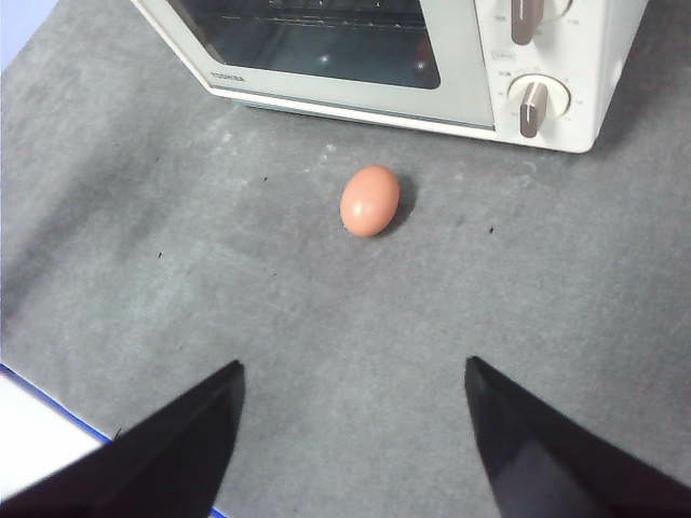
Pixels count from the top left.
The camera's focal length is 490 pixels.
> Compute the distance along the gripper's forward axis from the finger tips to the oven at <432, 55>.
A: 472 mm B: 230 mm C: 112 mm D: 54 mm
B: 230 mm
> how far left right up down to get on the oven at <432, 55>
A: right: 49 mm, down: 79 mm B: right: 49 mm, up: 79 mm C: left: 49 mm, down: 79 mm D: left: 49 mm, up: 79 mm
B: right: 49 mm, up: 79 mm
